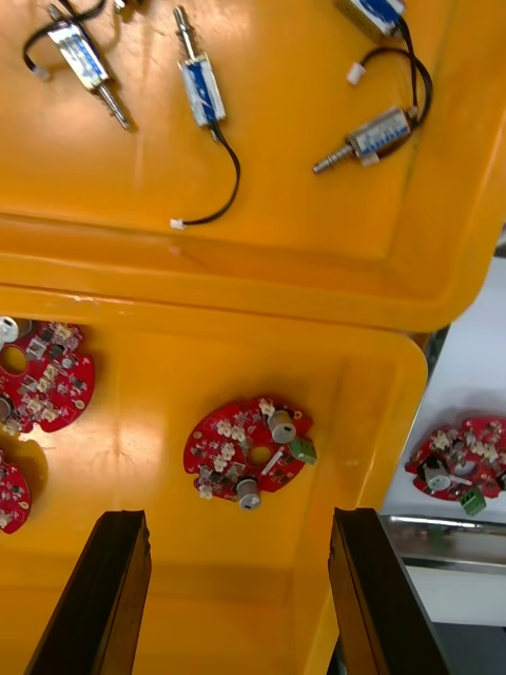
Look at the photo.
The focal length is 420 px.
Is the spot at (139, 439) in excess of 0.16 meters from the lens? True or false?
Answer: true
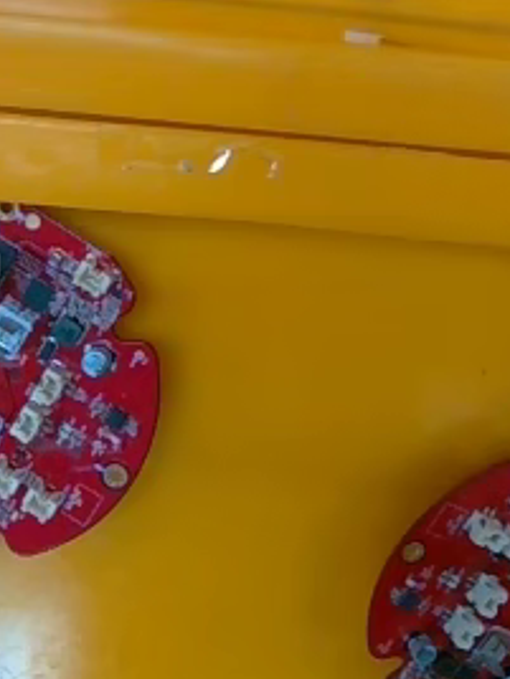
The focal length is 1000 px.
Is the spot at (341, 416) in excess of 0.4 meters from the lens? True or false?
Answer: false
